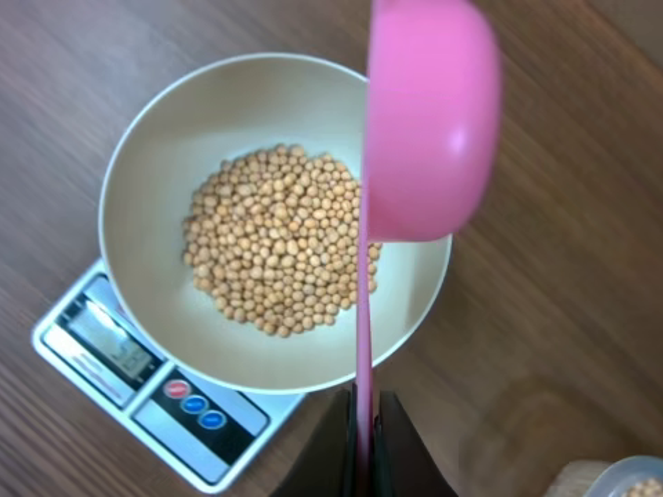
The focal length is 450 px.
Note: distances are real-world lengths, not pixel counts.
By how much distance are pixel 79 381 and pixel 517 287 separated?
0.988 feet

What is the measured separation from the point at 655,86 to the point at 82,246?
47.2cm

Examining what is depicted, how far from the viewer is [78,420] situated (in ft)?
0.96

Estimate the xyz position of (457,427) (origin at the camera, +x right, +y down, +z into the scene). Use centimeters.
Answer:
(9.0, 12.7, 31.0)

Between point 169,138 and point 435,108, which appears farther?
point 169,138

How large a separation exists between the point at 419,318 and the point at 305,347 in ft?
0.24

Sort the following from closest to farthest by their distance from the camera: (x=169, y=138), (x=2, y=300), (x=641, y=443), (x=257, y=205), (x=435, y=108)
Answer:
(x=435, y=108)
(x=169, y=138)
(x=257, y=205)
(x=2, y=300)
(x=641, y=443)

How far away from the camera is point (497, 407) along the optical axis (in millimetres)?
314

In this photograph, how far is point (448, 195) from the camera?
4.20 inches

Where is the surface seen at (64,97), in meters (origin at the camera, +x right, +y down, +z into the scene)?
(-0.184, -0.105, 0.322)

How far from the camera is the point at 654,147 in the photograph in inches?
14.09

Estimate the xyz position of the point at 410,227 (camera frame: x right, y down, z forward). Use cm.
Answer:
(2.1, -0.6, 11.6)

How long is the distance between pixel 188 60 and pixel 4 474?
29.4 centimetres

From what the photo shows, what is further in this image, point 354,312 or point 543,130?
point 543,130

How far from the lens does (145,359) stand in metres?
0.28

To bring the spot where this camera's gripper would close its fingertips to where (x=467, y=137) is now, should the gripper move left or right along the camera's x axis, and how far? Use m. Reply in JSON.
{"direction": "right", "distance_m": 0.024}

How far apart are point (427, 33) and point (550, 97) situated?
0.31m

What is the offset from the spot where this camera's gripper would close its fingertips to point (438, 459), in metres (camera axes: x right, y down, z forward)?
(0.068, 0.112, 0.211)

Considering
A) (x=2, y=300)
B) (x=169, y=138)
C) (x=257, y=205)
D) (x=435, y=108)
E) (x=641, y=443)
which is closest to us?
(x=435, y=108)

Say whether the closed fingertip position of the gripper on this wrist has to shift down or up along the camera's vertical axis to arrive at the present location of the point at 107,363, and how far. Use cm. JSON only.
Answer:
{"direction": "down", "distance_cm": 3.6}

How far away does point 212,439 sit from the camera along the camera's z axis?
28.0 cm

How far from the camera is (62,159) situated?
0.32 metres

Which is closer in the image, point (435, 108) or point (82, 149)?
point (435, 108)

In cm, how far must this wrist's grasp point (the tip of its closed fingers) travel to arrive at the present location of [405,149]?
5.9

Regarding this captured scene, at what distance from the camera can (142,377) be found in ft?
0.93

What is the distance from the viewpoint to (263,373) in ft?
0.73

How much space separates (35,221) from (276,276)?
0.17 metres
